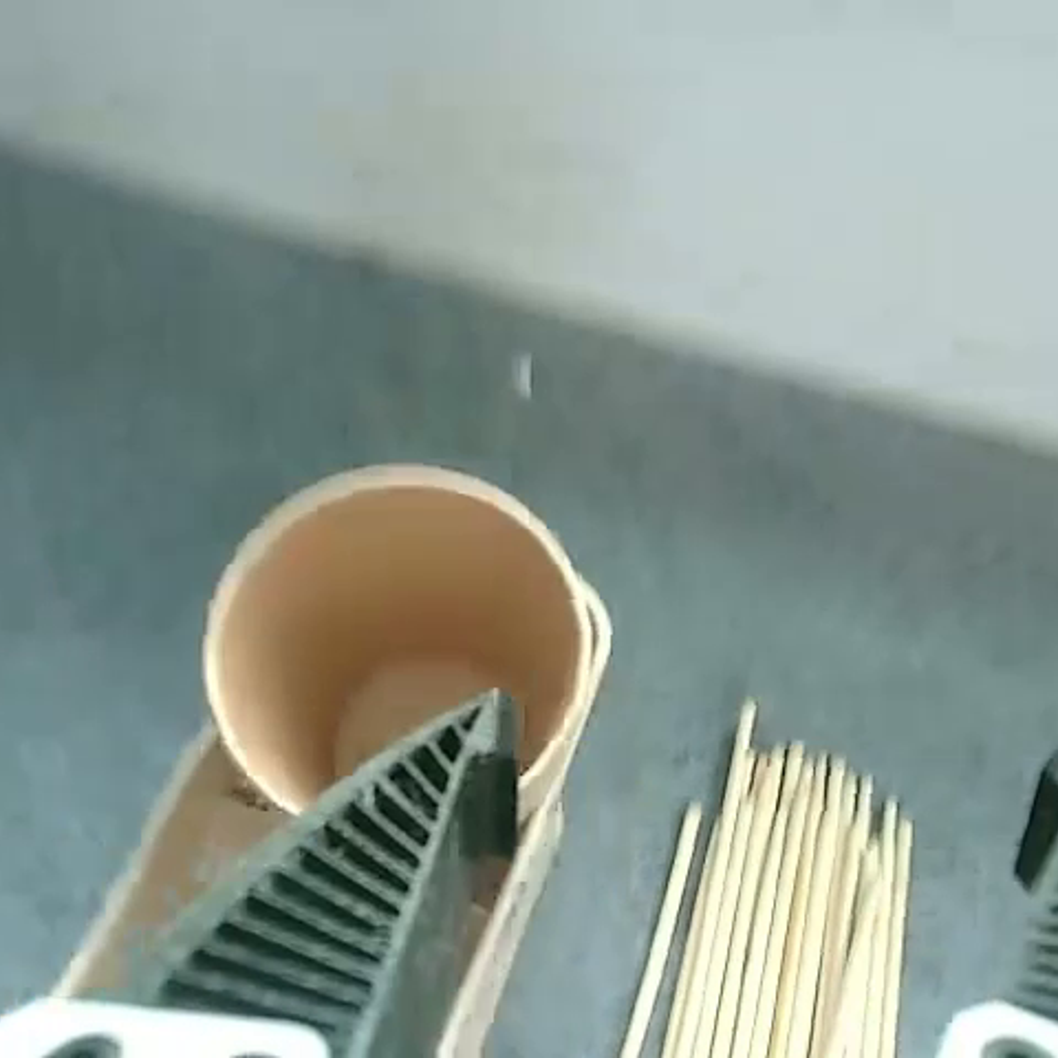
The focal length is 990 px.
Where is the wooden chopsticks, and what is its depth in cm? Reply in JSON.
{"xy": [796, 904], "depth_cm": 35.4}
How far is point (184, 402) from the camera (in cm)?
44.3
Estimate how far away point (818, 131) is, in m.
0.369
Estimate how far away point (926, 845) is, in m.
0.371
